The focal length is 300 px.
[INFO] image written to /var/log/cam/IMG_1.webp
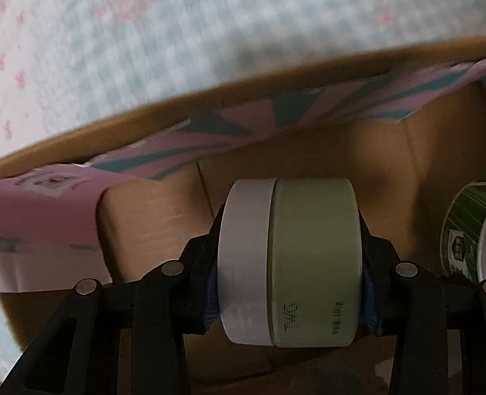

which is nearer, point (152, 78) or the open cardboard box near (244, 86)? the open cardboard box near (244, 86)
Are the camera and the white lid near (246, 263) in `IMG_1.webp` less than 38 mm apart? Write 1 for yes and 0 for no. 0
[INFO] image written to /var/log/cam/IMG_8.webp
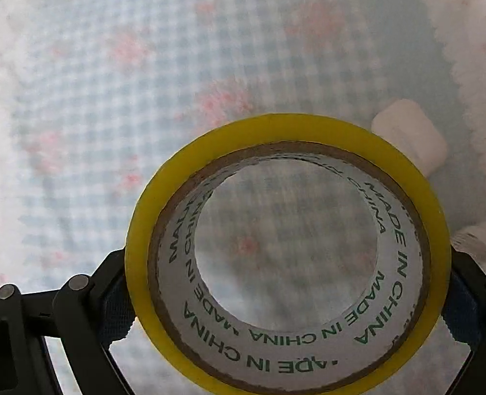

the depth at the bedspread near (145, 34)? 244 mm
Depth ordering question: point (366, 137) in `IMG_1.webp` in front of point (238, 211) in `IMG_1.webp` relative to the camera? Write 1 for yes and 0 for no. 0
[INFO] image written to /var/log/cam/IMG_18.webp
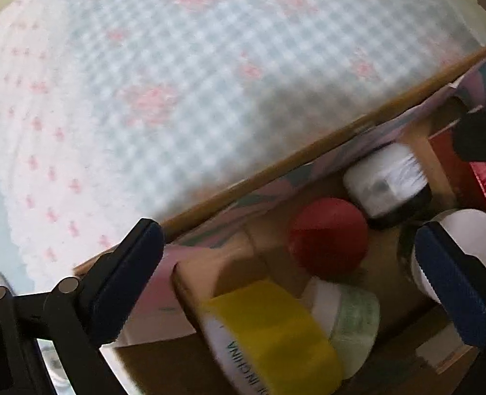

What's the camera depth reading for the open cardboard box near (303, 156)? 132 mm
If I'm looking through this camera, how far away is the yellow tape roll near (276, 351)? 149 mm
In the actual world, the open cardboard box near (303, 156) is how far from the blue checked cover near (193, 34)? 205 mm
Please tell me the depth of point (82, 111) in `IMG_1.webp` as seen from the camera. 190 mm
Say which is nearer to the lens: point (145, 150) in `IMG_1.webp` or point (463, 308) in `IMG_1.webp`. point (463, 308) in `IMG_1.webp`
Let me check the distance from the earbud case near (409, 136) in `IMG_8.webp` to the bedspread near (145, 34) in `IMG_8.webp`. 254 mm
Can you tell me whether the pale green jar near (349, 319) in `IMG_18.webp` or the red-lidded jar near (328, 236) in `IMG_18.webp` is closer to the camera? the pale green jar
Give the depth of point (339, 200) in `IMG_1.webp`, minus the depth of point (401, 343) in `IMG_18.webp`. -91 mm
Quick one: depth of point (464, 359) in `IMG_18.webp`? 122 mm
